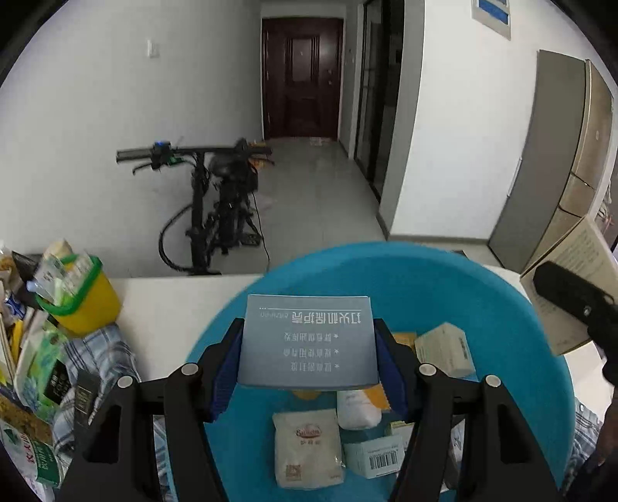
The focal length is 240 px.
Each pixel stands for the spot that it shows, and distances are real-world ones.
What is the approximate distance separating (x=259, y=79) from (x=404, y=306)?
148.49 inches

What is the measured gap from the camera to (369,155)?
2.24 m

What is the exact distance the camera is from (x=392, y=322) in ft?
0.81

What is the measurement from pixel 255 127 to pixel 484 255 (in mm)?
3176

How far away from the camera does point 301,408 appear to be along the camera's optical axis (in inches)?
7.59

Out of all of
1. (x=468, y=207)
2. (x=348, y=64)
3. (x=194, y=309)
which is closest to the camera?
(x=194, y=309)

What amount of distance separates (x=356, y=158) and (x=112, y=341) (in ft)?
10.15

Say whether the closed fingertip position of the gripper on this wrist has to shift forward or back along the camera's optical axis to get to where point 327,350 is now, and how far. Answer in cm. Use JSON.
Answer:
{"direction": "back", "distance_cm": 2.9}

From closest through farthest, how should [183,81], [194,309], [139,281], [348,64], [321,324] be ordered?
[321,324]
[194,309]
[139,281]
[183,81]
[348,64]

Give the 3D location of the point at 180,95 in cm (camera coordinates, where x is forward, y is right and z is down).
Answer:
(91.2, -69.0, -89.3)

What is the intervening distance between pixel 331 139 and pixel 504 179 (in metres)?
2.98

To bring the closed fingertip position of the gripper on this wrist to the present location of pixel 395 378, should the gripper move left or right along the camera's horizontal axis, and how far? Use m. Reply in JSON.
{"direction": "right", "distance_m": 0.033}

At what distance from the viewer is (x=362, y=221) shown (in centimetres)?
178.9

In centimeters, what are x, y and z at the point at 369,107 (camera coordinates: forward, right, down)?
(205.3, 63.8, -160.3)

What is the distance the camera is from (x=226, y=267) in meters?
1.33

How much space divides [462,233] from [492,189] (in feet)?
1.44

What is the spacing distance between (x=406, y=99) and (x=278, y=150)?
7.771 ft

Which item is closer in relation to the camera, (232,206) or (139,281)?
(139,281)

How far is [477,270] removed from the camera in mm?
210

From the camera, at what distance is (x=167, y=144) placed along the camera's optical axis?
1.584ft

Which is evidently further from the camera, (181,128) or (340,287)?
(181,128)

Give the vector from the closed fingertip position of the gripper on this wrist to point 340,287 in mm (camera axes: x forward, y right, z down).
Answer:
(91, 30, -10)

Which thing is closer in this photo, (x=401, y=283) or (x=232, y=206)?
(x=401, y=283)

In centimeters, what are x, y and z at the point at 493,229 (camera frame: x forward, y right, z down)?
(151.6, 153.2, -25.8)

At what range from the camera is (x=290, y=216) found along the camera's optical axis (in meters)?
1.81

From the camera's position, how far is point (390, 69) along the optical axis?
1420 millimetres

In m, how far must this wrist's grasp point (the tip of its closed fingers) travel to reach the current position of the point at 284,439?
0.12
